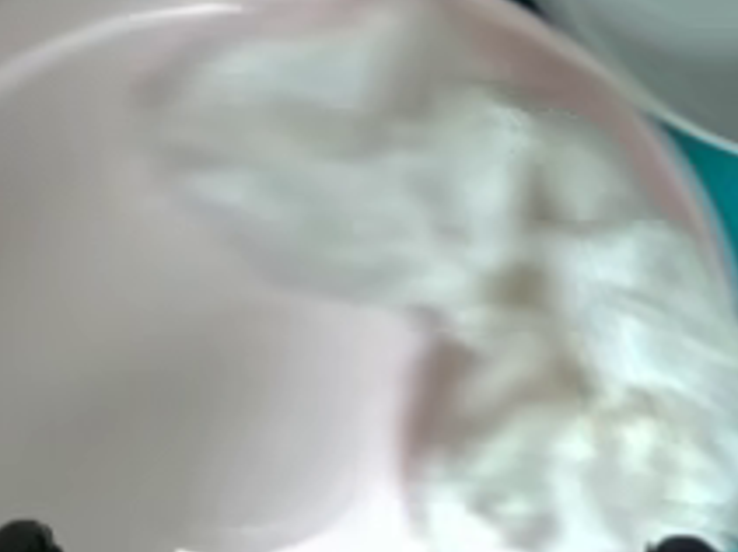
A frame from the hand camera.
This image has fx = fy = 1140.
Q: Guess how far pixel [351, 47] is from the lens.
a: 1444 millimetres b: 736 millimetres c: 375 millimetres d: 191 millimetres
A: d
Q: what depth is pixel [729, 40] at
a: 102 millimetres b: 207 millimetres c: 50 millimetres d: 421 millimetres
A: b
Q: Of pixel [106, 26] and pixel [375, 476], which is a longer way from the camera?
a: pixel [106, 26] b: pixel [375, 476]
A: b
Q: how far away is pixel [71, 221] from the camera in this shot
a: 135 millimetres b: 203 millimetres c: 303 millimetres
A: b
